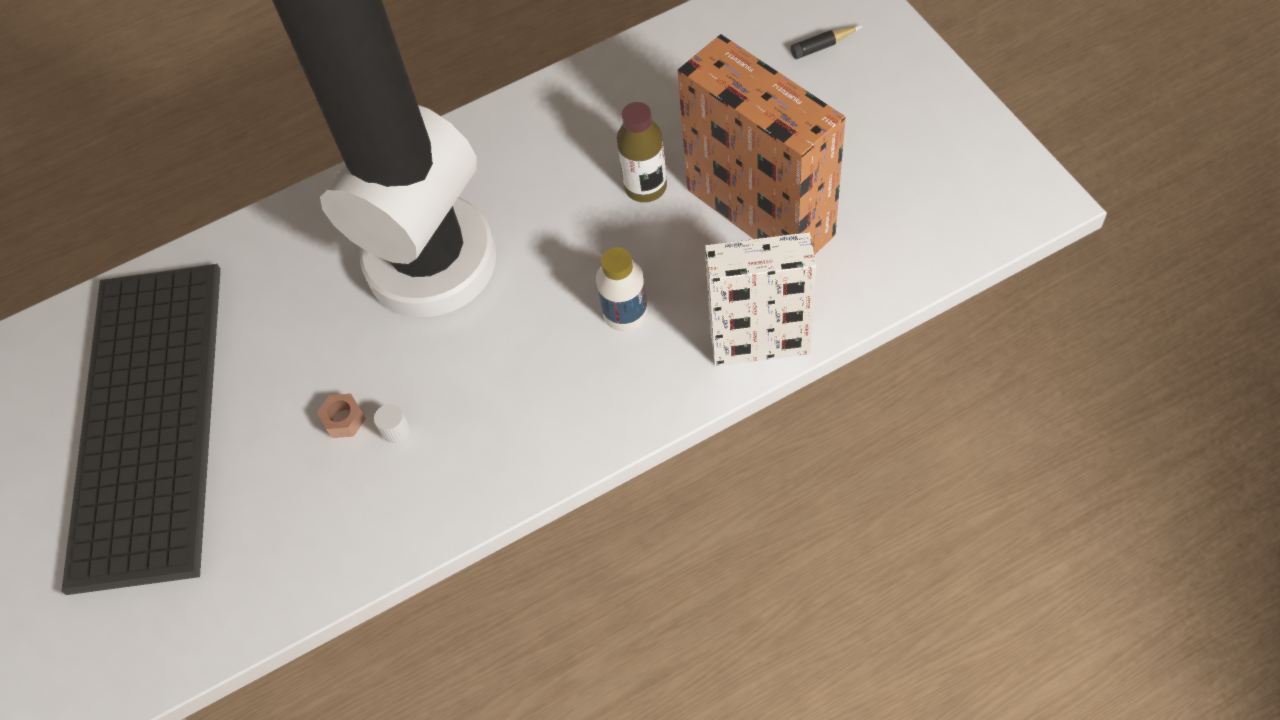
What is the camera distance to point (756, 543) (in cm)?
192.3

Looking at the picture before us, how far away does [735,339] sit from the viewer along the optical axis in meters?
1.248

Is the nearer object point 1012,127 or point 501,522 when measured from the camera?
point 501,522

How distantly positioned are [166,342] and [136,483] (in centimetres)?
16.1

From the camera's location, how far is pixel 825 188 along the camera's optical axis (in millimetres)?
1259

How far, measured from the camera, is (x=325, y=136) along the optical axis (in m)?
2.393

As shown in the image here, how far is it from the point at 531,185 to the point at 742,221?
24.5cm

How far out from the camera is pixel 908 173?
1.389 meters

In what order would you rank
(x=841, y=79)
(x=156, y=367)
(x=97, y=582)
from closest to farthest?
1. (x=97, y=582)
2. (x=156, y=367)
3. (x=841, y=79)

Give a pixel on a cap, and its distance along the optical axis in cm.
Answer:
(391, 423), 125.4 cm

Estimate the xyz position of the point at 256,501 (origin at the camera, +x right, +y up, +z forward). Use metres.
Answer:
(-0.377, -0.139, 1.258)

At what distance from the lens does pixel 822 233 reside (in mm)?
1325

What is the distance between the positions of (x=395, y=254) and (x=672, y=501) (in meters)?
0.832

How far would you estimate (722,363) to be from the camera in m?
1.286

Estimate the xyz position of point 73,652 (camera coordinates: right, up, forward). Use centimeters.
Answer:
(-53.0, -27.3, 119.6)

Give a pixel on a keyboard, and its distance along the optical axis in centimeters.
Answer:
(145, 432), 128.8 centimeters

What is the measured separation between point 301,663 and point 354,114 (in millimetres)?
1054

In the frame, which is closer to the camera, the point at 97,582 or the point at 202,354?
the point at 97,582

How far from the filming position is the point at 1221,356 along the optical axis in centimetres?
201.3
